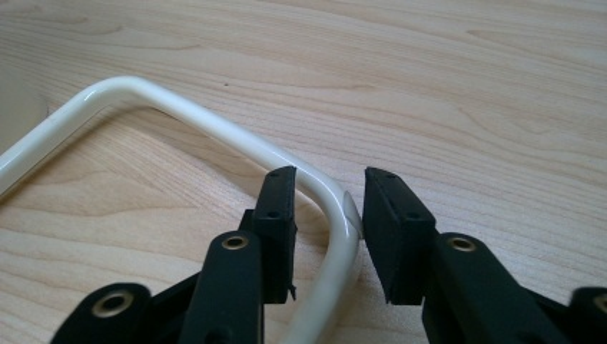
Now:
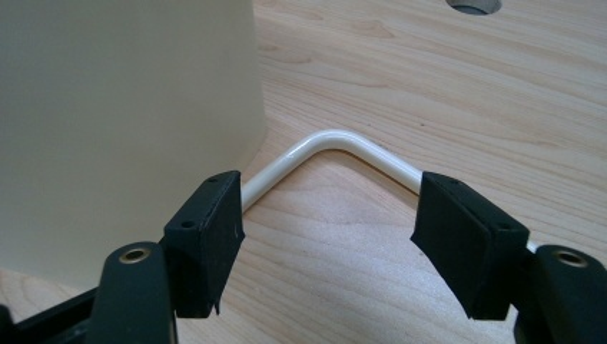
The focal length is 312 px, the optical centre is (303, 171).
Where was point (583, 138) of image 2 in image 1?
[405, 75]
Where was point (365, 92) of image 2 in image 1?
[172, 56]
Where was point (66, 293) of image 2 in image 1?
out of view
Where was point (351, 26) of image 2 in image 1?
out of view
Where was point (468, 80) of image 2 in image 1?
[292, 27]
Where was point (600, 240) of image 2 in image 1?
hidden
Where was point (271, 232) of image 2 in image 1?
[17, 237]
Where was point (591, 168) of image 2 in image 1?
[406, 108]
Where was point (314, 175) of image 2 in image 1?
[86, 161]
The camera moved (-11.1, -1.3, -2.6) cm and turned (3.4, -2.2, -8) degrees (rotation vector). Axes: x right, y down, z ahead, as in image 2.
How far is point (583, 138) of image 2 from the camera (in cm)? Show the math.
Match in image 1: (405, 75)
Lens distortion: small
Corrected for the turn = (405, 75) rotated by (-3.4, 2.2, 8) degrees = (428, 110)
Disparity in x = 428 - 583 = -155 px
Pixels from centre = 428 - 303 = 125 px
Depth = (focal length * move right - pixels from centre * move ahead) / disparity = (312 * (-11.1) - 125 * (-2.6)) / (-155) = (-3463.2 - (-325)) / (-155) = -3138.2 / (-155) = 20.2 cm
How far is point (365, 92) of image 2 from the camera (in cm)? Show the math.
Match in image 1: (172, 56)
Lens distortion: small
Corrected for the turn = (172, 56) rotated by (-3.4, 2.2, 8) degrees = (204, 62)
Disparity in x = 204 - 365 = -161 px
Pixels from centre = 204 - 303 = -99 px
Depth = (focal length * move right - pixels from centre * move ahead) / disparity = (312 * (-11.1) - (-99) * (-2.6)) / (-161) = (-3463.2 - 257.4) / (-161) = -3720.6 / (-161) = 23.1 cm
